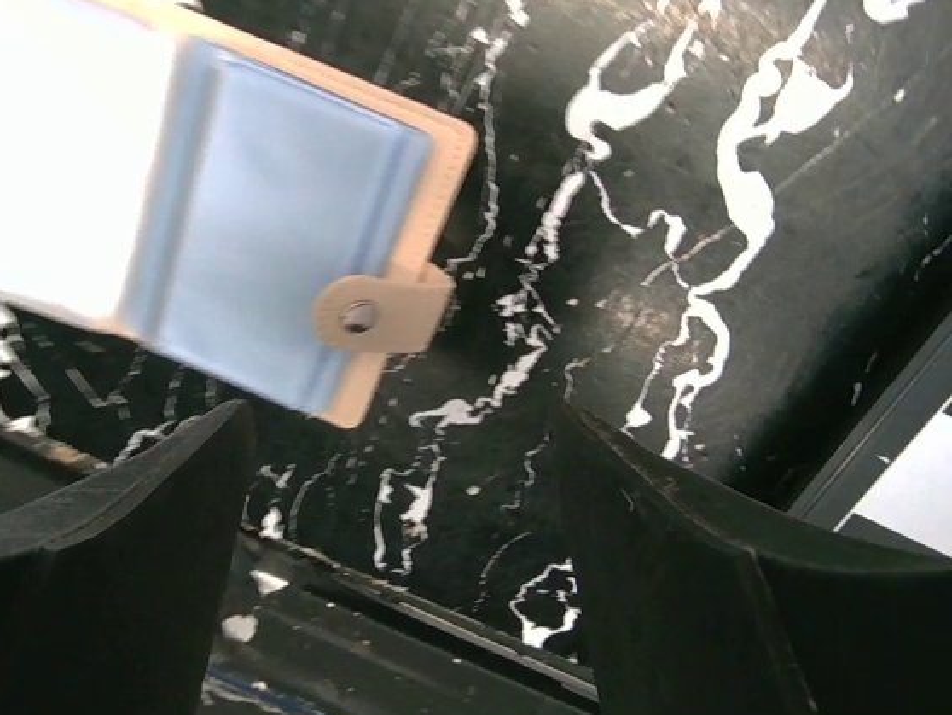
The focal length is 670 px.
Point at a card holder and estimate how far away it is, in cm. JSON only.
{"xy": [168, 239], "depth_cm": 20.4}
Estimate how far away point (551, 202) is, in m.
0.189
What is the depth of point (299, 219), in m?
0.194
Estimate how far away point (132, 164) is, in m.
0.198
